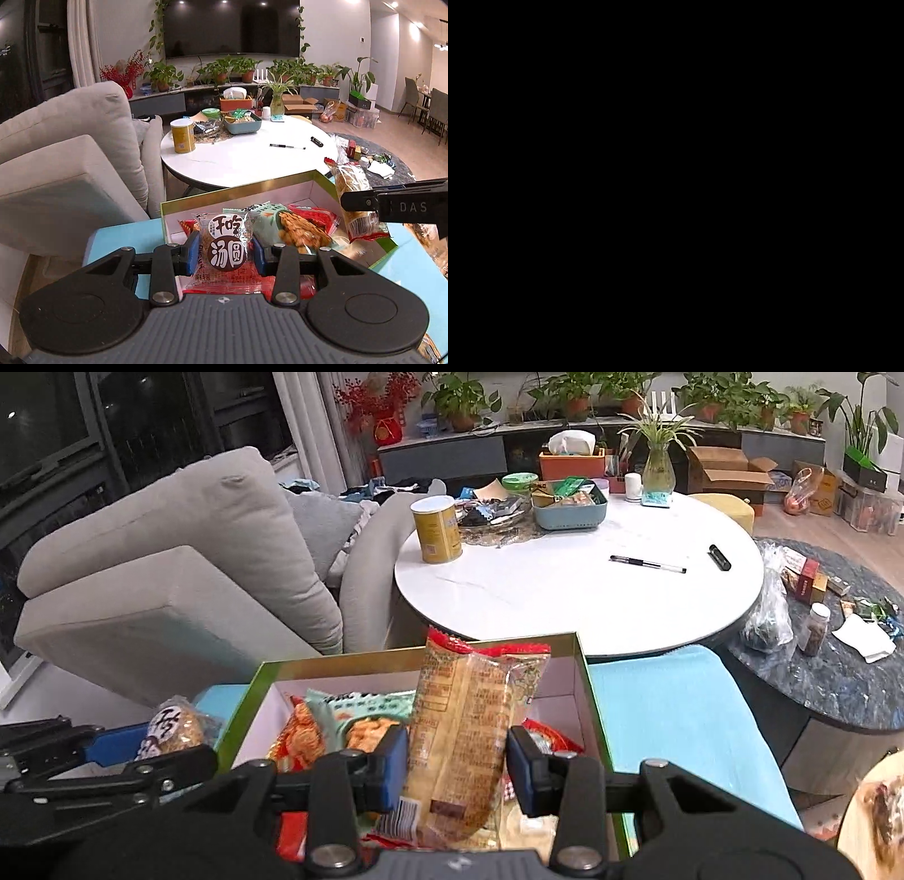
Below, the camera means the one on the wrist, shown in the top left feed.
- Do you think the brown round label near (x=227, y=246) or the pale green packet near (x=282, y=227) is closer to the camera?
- The brown round label is in front.
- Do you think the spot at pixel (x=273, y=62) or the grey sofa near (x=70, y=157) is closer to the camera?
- The grey sofa near (x=70, y=157) is in front.
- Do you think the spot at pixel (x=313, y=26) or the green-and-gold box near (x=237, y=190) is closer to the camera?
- The green-and-gold box near (x=237, y=190) is in front.
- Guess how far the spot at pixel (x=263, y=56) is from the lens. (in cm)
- Estimated at 208.7cm.
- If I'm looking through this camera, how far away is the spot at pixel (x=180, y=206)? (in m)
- The camera is 0.304m from the spot at pixel (x=180, y=206).
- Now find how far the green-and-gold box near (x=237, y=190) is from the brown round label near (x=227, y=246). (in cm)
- About 19.6cm apart.
